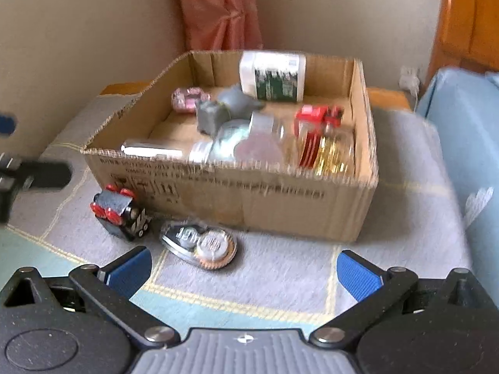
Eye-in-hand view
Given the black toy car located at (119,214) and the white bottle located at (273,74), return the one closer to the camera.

the black toy car

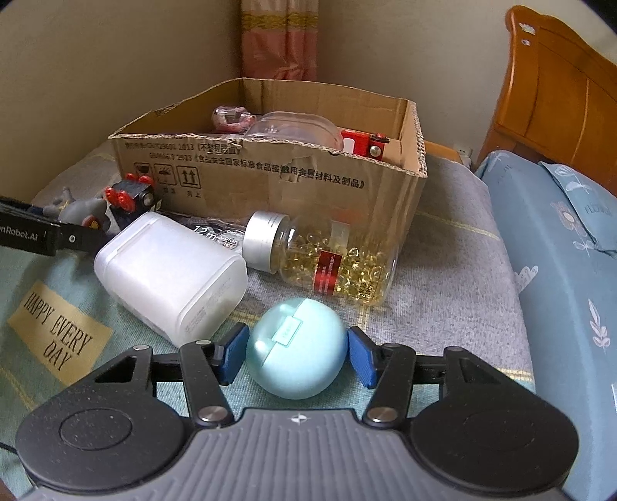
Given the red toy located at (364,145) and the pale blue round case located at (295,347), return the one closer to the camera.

the pale blue round case

